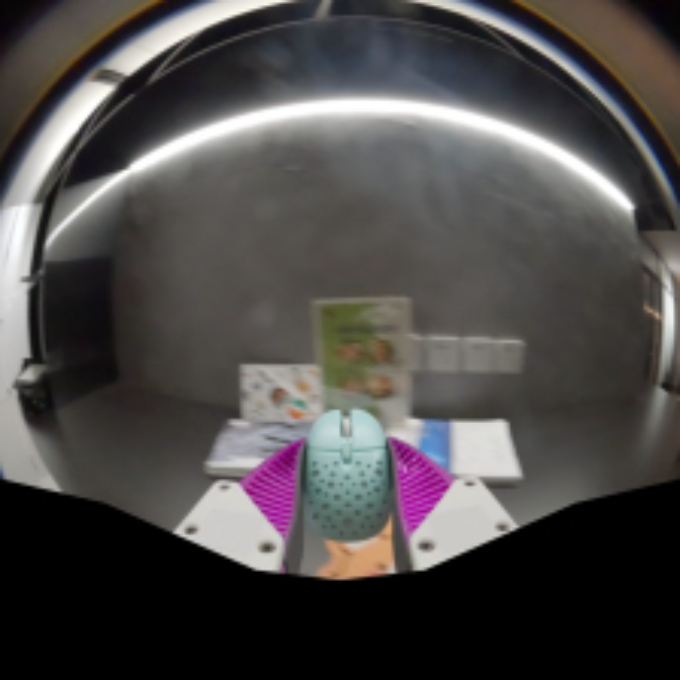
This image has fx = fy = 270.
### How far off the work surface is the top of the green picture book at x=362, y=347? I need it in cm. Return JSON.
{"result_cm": 31.3}

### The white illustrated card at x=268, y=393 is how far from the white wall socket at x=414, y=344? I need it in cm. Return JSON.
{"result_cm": 39.7}

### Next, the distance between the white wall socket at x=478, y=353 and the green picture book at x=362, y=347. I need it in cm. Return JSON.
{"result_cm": 31.9}

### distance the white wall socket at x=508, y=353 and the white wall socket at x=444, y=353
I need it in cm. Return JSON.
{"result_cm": 19.6}

